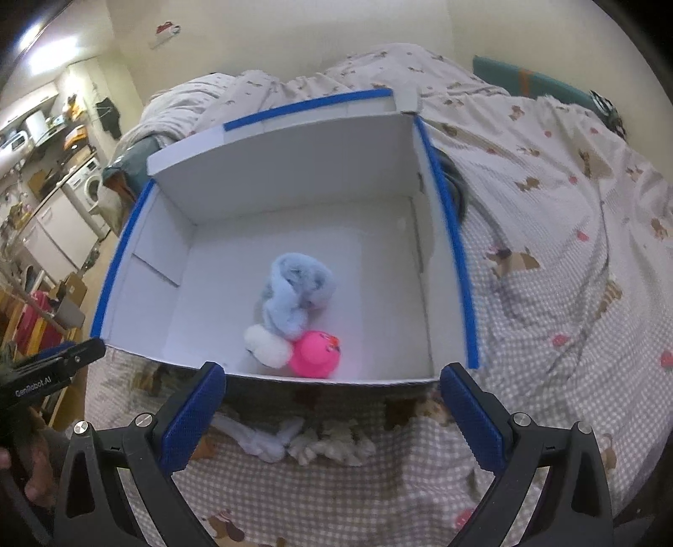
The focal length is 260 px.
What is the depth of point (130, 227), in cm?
23.3
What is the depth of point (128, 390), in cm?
25.5
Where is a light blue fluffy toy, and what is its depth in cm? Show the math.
Position in the image: (300, 283)
Edges: (275, 333), (312, 257)
Apparent size = √((312 − 275)² + (333 − 257)²) = 85 px
Real size ≈ 7.2 cm
Depth = focal length × real size ÷ apparent size = 260 × 7.2 ÷ 85 = 22.0 cm
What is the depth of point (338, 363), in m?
0.24
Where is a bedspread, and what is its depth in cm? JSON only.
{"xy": [552, 242], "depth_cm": 25.0}
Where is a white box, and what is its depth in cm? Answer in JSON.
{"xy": [337, 179], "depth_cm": 28.4}
